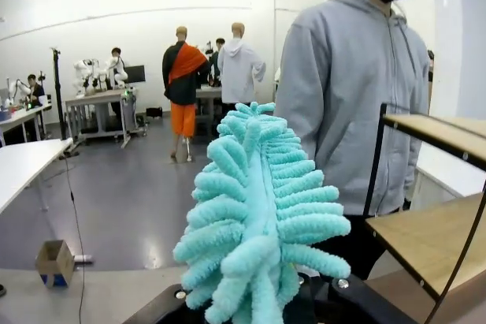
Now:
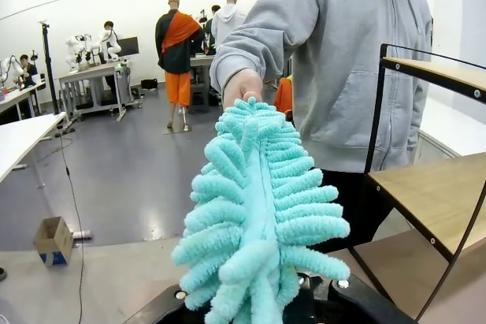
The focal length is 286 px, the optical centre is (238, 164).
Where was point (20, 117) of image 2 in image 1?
[25, 137]
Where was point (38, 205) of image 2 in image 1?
[40, 226]
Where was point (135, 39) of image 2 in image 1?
[142, 67]
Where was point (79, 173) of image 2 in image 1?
[83, 198]
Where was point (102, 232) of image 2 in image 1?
[103, 257]
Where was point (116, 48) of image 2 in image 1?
[123, 75]
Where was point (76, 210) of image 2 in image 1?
[78, 234]
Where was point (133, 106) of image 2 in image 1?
[137, 133]
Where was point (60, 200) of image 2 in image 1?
[63, 223]
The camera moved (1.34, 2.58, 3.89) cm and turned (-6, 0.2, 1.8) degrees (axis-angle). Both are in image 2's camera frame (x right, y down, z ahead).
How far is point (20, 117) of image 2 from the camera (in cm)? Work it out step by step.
In image 1: (25, 137)
Lens distortion: too large to triangulate
Depth by eye: about 346.5 cm
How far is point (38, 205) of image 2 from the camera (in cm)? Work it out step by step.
In image 1: (40, 226)
Lens distortion: too large to triangulate
Depth by eye: about 208.9 cm
